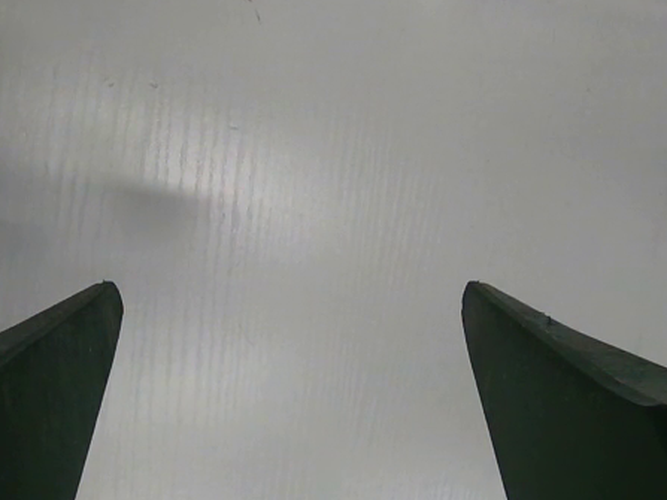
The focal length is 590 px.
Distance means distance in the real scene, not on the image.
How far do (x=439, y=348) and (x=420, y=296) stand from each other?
3.2 centimetres

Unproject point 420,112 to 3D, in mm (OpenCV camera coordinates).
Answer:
(39, -63, 268)

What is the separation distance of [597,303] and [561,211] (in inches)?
2.77

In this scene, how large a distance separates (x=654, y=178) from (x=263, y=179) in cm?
25.9

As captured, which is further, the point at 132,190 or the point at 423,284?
the point at 423,284

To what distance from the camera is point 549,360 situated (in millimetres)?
102

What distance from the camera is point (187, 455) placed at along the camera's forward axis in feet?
0.797

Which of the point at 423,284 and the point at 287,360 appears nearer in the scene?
the point at 287,360

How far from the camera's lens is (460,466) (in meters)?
0.328

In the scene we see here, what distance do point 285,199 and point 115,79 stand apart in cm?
8.1

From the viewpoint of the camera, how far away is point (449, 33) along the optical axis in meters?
0.268

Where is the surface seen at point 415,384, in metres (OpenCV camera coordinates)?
(0.041, 0.067, 0.299)

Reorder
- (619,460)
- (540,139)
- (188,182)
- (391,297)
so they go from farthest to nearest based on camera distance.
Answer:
(540,139), (391,297), (188,182), (619,460)

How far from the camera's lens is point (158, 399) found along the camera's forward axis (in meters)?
0.231

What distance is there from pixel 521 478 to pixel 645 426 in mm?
46

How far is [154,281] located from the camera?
0.221 meters

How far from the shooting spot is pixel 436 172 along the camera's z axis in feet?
0.916

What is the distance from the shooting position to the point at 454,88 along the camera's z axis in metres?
0.275

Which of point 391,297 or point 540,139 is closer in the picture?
point 391,297

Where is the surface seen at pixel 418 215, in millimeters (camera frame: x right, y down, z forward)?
(40, -16, 279)

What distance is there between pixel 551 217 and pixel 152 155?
0.716 ft

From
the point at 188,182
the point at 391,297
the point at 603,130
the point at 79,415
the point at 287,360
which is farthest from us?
the point at 603,130

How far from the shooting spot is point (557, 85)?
309 millimetres
